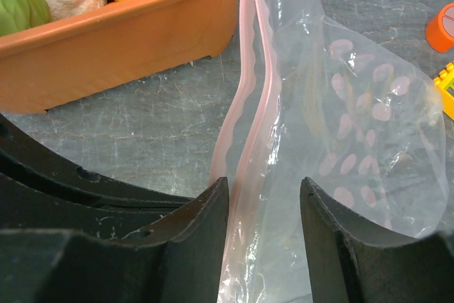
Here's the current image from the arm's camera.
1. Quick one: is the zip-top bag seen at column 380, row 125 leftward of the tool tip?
Nope
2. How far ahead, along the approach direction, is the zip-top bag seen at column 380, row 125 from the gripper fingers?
About 185 mm
